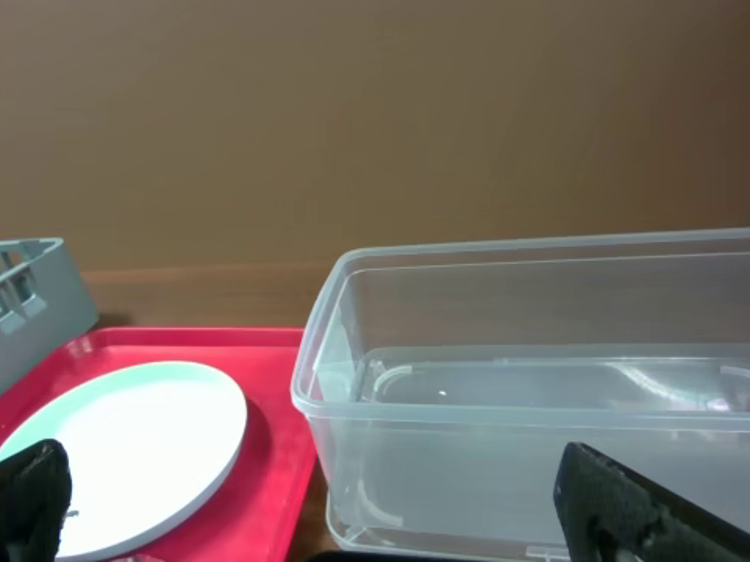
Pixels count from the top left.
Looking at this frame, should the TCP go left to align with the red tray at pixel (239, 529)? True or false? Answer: True.
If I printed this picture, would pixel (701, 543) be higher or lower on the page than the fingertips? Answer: In the picture, pixel (701, 543) appears lower than the fingertips.
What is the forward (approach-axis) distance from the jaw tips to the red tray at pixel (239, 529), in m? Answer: The red tray at pixel (239, 529): 0.136 m.
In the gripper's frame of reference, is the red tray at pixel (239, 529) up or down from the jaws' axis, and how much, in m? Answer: Move the gripper 0.185 m down.
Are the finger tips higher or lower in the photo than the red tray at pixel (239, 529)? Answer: In the photo, the finger tips appear higher than the red tray at pixel (239, 529).
